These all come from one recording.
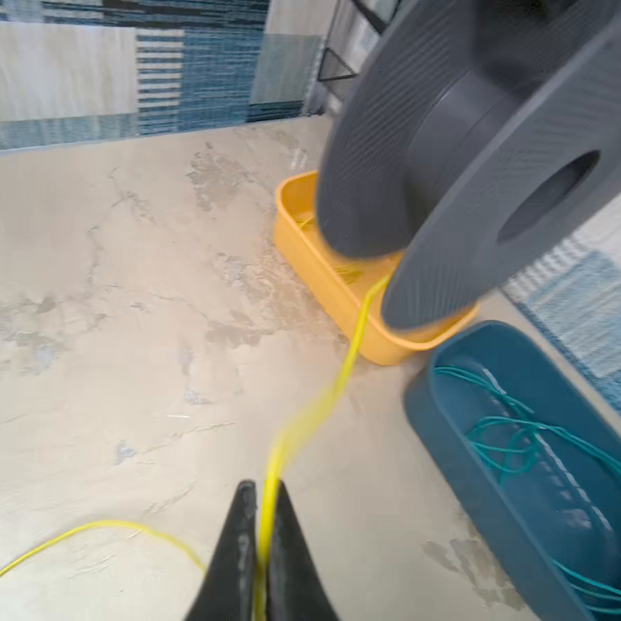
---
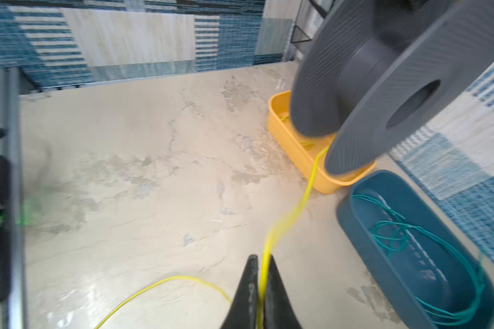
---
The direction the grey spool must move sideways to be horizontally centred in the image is left.
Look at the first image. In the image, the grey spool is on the right.
